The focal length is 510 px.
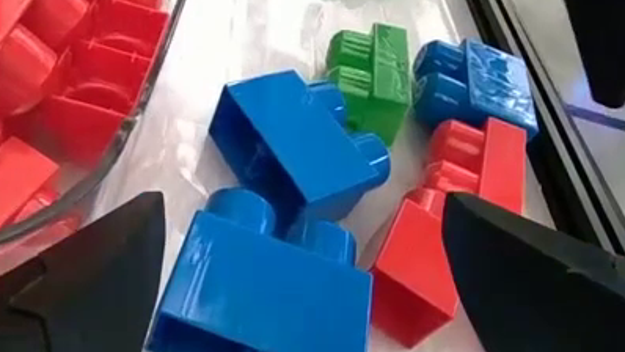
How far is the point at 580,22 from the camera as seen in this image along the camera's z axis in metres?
0.207

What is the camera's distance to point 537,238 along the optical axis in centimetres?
8.7

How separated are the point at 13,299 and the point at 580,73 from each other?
8.882 feet

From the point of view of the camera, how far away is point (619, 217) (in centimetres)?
28.0

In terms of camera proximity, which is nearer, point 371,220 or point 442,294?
point 442,294

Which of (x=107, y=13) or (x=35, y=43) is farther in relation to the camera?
(x=107, y=13)

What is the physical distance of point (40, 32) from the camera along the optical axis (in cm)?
16.5

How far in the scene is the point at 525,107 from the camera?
0.282 m

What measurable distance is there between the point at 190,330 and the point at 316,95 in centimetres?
11.8

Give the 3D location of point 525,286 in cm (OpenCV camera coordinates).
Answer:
(3.2, 1.7, 8.4)

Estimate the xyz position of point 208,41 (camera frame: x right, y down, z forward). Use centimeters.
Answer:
(-6.0, -7.7, 27.9)

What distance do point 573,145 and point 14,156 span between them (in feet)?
0.947

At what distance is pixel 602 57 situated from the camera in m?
0.208

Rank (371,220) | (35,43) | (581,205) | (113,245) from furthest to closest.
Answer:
(581,205) > (371,220) > (35,43) > (113,245)

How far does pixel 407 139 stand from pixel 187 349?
0.169 meters

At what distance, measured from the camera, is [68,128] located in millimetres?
172

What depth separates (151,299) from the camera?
3.84 inches
